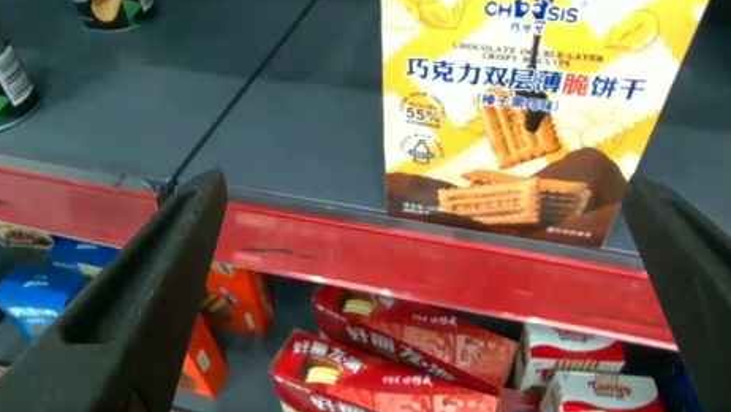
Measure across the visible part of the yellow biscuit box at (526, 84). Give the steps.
Real size ~ 11.0 cm
Endpoints: (383, 78), (669, 91)
Size in pixels = sqrt((669 - 383)**2 + (91 - 78)**2) = 286 px
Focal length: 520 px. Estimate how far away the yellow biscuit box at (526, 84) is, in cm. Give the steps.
Distance = focal length * real size / size in pixels = 520 * 11.0 / 286 = 20.0 cm
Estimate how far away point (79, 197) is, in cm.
31.7
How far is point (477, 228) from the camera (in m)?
0.27
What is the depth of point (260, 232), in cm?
29.1
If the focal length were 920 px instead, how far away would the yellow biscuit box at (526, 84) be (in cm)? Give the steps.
Distance = focal length * real size / size in pixels = 920 * 11.0 / 286 = 35.4 cm
